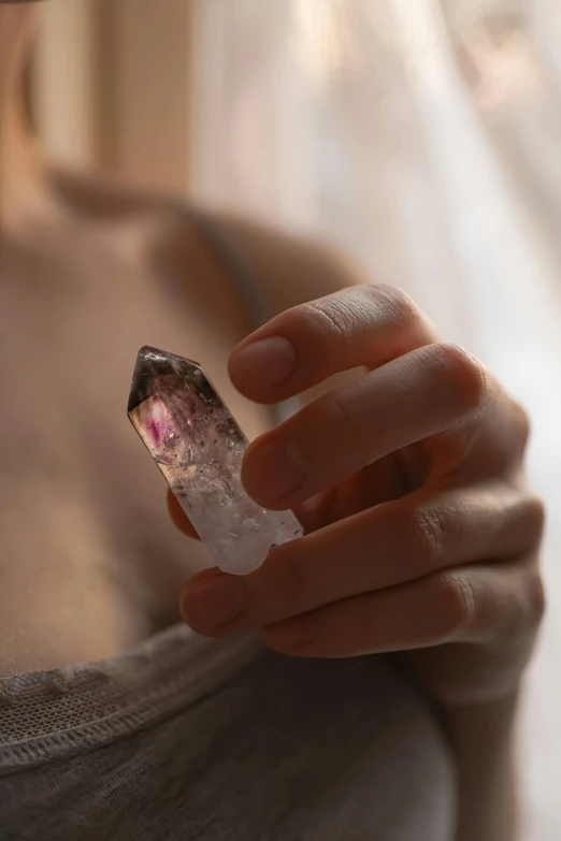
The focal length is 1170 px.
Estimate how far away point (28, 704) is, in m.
0.235
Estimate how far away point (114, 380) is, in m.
0.331
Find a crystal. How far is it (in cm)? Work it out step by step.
Position in the image: (203, 459)
Opposite edges: (143, 347), (259, 564)
Apparent span = sqrt((259 - 143)^2 + (564 - 347)^2) = 246 px
Real span ≈ 4.8 cm
Distance = focal length * real span / apparent span = 1170 * 4.8 / 246 = 22.8 cm
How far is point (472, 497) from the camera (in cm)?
26.2
